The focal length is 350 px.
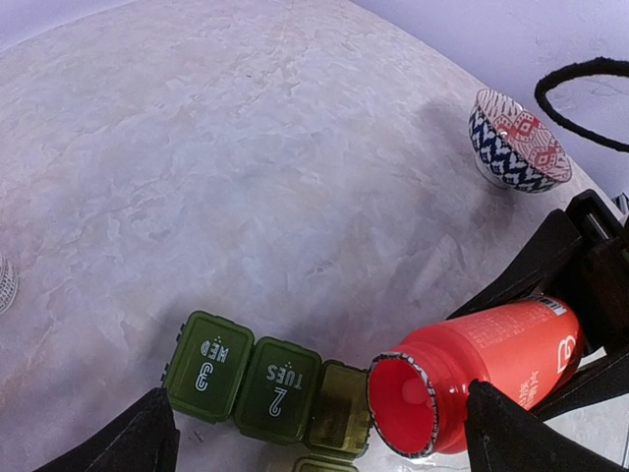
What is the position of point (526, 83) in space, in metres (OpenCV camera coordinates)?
(0.353, -0.257, 0.469)

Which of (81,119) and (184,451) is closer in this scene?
(184,451)

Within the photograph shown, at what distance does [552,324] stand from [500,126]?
10.50 inches

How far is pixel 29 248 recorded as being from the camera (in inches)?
5.73

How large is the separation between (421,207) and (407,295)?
0.07 m

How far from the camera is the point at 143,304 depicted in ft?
0.50

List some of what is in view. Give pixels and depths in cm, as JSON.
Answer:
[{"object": "dark green containers", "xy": [264, 379], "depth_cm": 12.7}, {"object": "red bottle", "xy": [482, 369], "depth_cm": 9.8}]

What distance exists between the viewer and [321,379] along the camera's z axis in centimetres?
13.6

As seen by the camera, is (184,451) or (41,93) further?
(41,93)

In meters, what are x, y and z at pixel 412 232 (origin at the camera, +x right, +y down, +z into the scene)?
(0.065, -0.003, 0.229)

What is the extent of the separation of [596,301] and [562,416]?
0.11m

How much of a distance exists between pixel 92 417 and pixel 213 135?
18.8cm

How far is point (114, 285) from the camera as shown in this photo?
0.502 feet

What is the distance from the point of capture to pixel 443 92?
1.235ft

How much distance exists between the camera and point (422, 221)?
238mm

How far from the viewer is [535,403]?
11.0cm

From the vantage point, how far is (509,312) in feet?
0.41

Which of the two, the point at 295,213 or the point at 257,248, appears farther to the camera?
the point at 295,213
